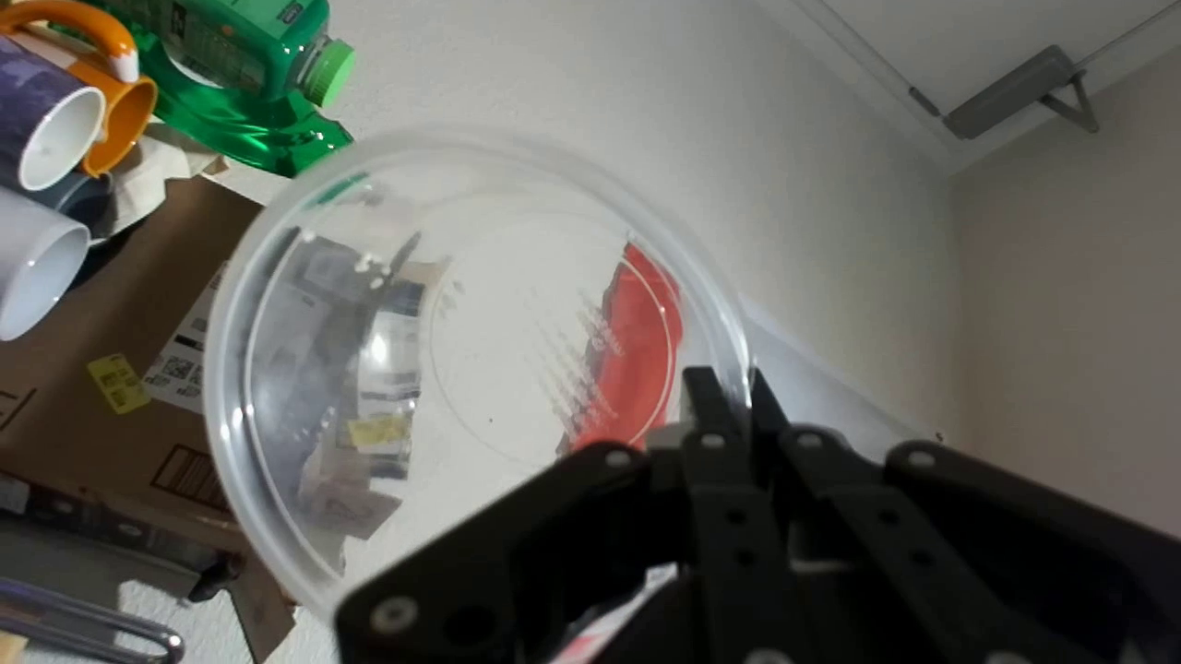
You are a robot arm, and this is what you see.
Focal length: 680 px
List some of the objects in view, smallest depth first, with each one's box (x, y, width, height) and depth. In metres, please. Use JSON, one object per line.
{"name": "metal tongs", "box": [0, 577, 184, 87], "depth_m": 0.383}
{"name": "purple mug", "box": [0, 35, 105, 156], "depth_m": 0.417}
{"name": "white mug", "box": [0, 187, 89, 154], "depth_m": 0.434}
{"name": "orange mug", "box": [0, 0, 158, 177], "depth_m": 0.518}
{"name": "cardboard box", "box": [0, 177, 293, 484], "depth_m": 0.525}
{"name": "green plastic bottle", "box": [85, 0, 269, 176], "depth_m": 0.560}

